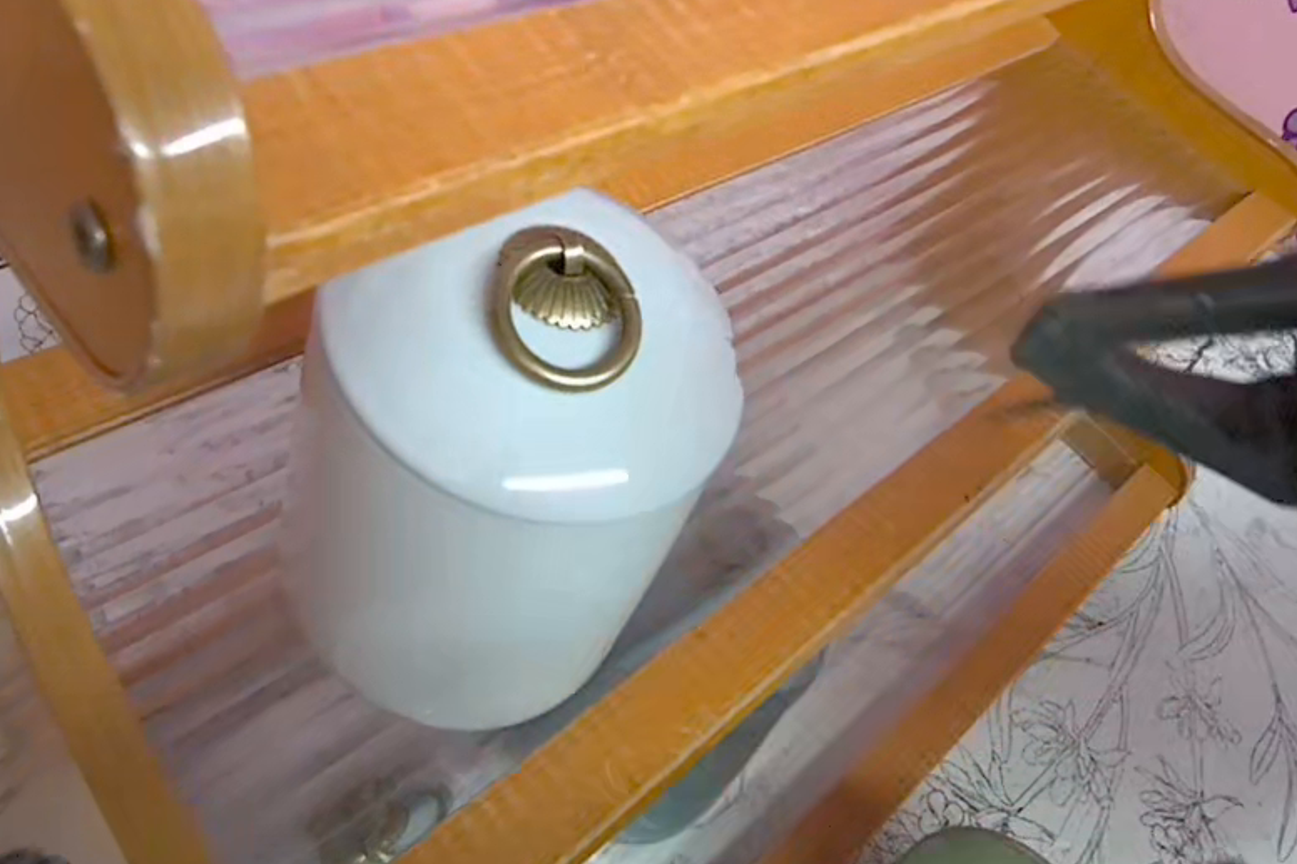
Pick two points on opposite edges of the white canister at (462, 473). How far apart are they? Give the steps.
Actual size ≈ 9.5 cm
Opposite edges: (345, 675), (620, 205)
Apparent size = √((620 − 345)² + (675 − 205)²) = 545 px
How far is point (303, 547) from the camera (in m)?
0.206
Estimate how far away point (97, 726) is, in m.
0.181
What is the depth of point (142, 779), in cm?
17.8
